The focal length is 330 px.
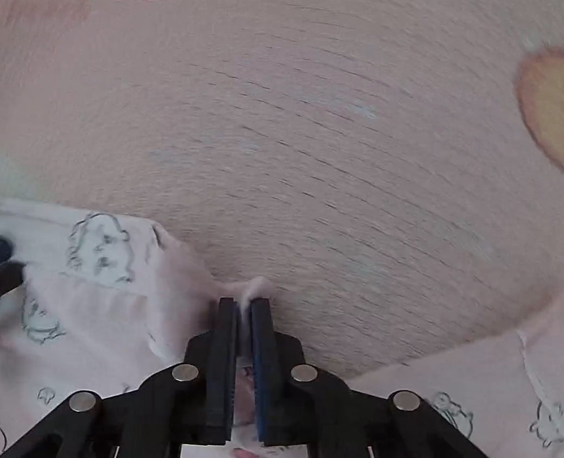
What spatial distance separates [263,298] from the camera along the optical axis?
0.105m

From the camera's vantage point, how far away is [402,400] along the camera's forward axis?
0.228 ft

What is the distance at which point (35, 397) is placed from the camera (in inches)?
4.59

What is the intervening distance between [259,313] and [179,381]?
0.034 m

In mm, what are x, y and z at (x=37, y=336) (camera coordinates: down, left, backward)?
(54, 119, -124)

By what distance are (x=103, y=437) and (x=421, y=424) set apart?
0.241ft

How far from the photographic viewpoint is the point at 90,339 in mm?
121

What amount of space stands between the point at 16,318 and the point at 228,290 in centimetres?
12.2

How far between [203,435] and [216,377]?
0.053 feet

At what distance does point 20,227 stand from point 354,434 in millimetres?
176

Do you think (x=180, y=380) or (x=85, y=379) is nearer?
(x=180, y=380)

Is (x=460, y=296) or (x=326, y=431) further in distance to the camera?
(x=460, y=296)

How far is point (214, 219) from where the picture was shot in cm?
11.7

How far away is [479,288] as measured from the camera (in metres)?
0.094

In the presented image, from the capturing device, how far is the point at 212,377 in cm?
7.5

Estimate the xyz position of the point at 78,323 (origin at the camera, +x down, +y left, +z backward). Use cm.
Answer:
(4.2, 8.8, -12.2)

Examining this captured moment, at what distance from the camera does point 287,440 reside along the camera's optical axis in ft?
0.215

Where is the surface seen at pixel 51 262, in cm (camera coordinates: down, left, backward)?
(1.6, 10.8, -12.8)

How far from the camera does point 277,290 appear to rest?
4.23 inches

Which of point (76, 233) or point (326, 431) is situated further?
point (76, 233)
